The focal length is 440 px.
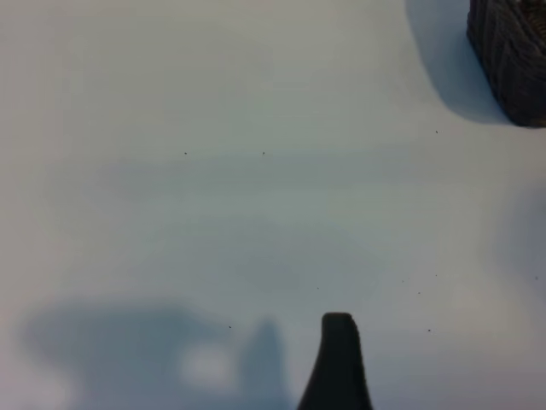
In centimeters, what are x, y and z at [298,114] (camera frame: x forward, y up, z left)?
(33.9, 6.1, -1.5)

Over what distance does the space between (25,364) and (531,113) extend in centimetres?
37.2

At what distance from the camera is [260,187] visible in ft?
1.005

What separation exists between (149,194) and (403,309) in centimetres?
18.1

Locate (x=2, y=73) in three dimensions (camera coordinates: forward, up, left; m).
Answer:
(0.351, 0.095, 0.218)

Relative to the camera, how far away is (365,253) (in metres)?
0.285

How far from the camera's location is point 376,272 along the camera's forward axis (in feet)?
0.915

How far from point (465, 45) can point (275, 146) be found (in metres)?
0.196

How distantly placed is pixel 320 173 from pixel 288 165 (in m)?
0.023

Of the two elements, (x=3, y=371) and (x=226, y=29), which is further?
(x=226, y=29)

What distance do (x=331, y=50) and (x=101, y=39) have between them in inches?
7.61

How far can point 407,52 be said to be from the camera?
0.376 m

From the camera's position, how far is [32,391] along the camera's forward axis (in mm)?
243

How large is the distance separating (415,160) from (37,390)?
278mm

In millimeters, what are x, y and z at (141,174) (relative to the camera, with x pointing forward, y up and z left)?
(309, 13, 96)

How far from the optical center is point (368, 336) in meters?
0.261

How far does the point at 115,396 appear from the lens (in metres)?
0.243

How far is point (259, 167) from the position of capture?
0.314 m

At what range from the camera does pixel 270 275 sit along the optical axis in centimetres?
27.6

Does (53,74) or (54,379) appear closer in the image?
(54,379)
